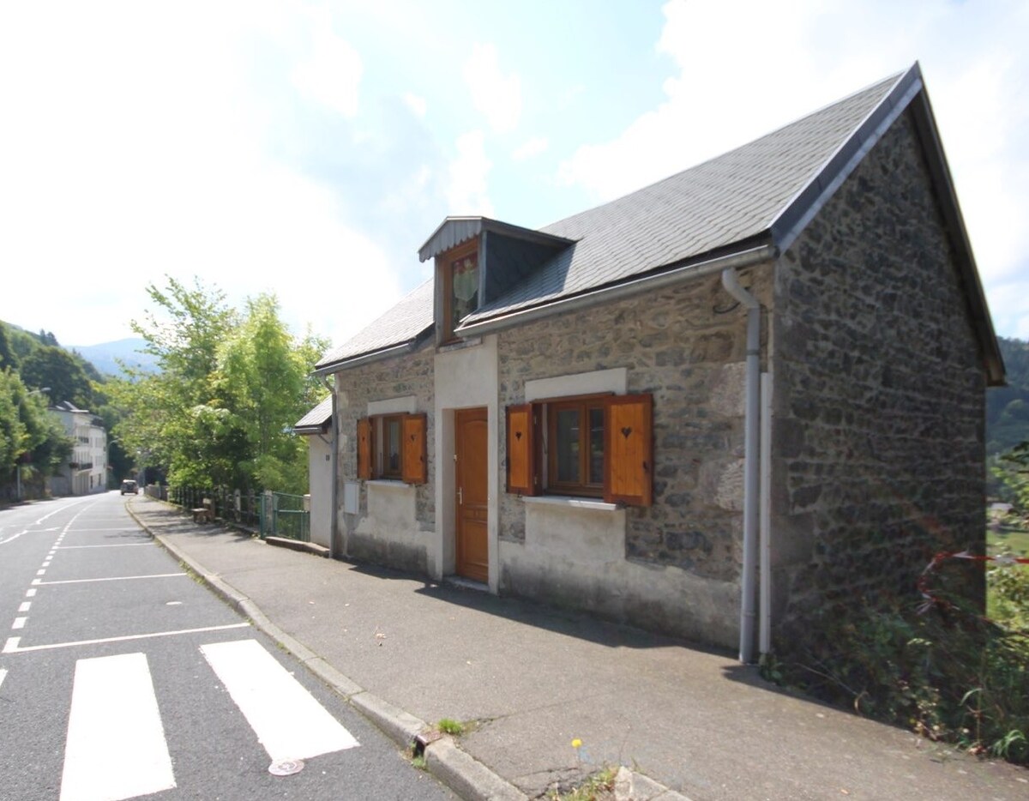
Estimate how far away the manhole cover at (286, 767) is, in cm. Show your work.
Edge pixels: (268, 769), (304, 766)
Real size: about 20.6 cm
Size in pixels = sqrt((304 - 268)^2 + (769 - 766)^2) = 36 px
Focal length: about 630 px
Depth = focal length * real size / size in pixels = 630 * 20.6 / 36 = 360.5 cm
